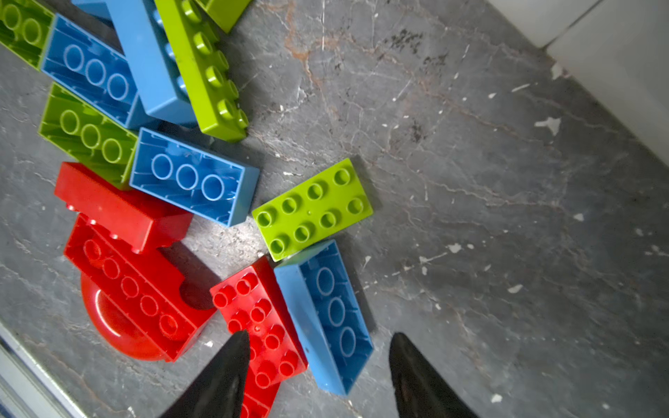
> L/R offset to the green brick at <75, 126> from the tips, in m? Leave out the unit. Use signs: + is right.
-0.147
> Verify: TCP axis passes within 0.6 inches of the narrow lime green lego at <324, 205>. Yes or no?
no
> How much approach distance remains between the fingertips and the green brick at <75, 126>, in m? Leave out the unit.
0.087
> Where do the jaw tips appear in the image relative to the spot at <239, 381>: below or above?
above
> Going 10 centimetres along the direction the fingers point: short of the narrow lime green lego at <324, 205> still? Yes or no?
no
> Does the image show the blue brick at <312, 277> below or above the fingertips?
above
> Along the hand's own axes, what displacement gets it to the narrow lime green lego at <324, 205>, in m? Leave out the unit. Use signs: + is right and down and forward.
(0.003, -0.031, 0.055)
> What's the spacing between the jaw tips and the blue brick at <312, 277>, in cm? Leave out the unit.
3.0
